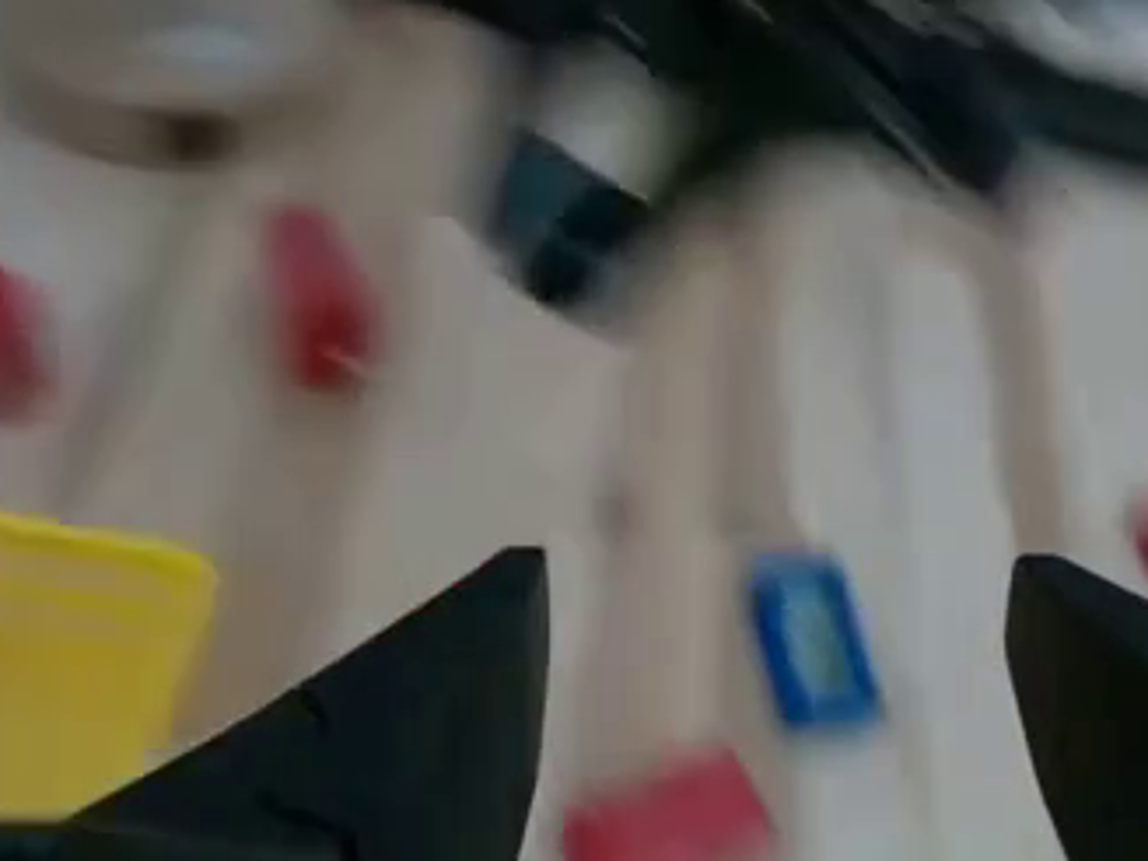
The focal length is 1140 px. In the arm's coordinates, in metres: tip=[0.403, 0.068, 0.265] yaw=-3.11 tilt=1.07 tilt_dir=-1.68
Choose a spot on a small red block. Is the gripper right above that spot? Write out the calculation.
Small red block: at (663, 834)
Spot straight below the gripper: below the image
Error right in the image ≈ 0.052 m
Error up in the image ≈ 0.068 m
Image right, in the arm's axes = (cos(yaw), sin(yaw)) = (cos(-3.11), sin(-3.11)) = (-1.000, -0.032)
Image up, in the arm's axes = (-sin(yaw), cos(yaw)) = (0.032, -1.000)
Move = error right × image right + error up × image up = 0.052 × (-1.000, -0.032) + 0.068 × (0.032, -1.000) = (-0.050, -0.070) m
New position = tip + move = (0.403, 0.068) + (-0.050, -0.070) = (0.353, -0.002) m
Length of the move = √((-0.050)² + (-0.070)²) = 0.086 m
Lined up (within 0.02 m)? 0.086 ≥ 0.02, so no
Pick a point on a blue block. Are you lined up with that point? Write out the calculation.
Blue block: at (803, 603)
Spot straight below the gripper: below the image
Error right in the image ≈ 0.105 m
Error up in the image ≈ 0.159 m
Image right, in the arm's axes = (cos(yaw), sin(yaw)) = (cos(-3.11), sin(-3.11)) = (-1.000, -0.032)
Image up, in the arm's axes = (-sin(yaw), cos(yaw)) = (0.032, -1.000)
Move = error right × image right + error up × image up = 0.105 × (-1.000, -0.032) + 0.159 × (0.032, -1.000) = (-0.100, -0.162) m
New position = tip + move = (0.403, 0.068) + (-0.100, -0.162) = (0.303, -0.094) m
Length of the move = √((-0.100)² + (-0.162)²) = 0.190 m
Lined up (within 0.02 m)? 0.190 ≥ 0.02, so no
